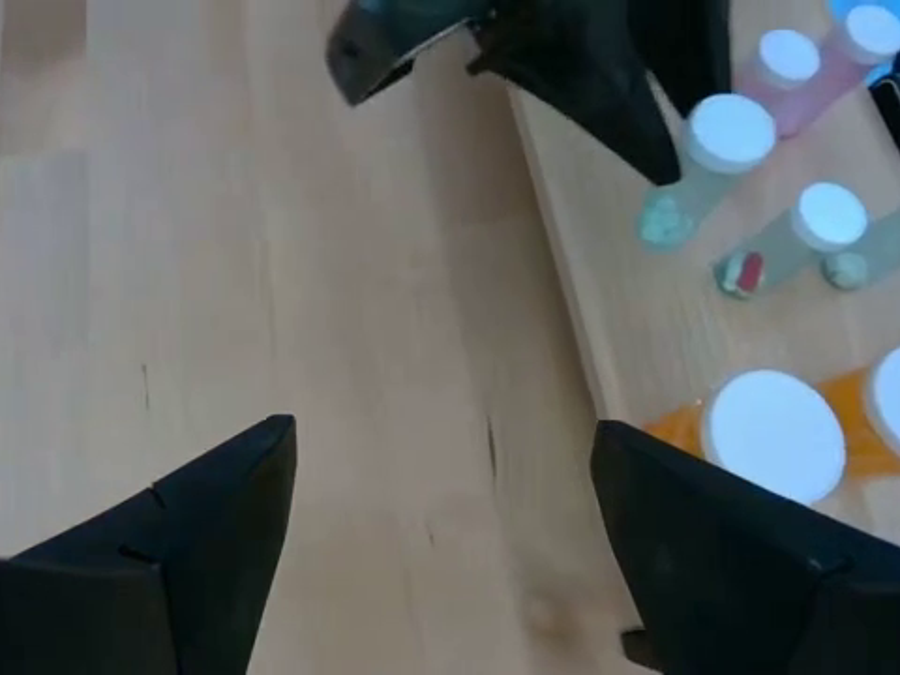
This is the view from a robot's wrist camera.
Operator: If the image were rotated by four quarter turns, would the pink white-capped bottle at (x=780, y=68) sit on the left or right?
Robot: Right.
Operator: Would lifting the pink white-capped bottle at (x=780, y=68) straight up in the picture leave it on the left side of the image?
Robot: No.
Operator: Measuring distance in pixels from the image's bottom edge, which of the pink white-capped bottle at (x=780, y=68) or the white cap at (x=771, y=428) is farther?
Robot: The pink white-capped bottle.
